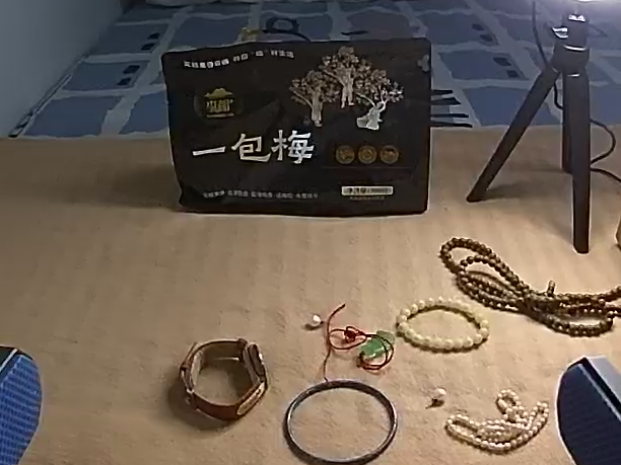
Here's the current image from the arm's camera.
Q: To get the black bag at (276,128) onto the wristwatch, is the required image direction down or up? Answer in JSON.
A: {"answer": "down"}
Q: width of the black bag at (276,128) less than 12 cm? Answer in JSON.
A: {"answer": false}
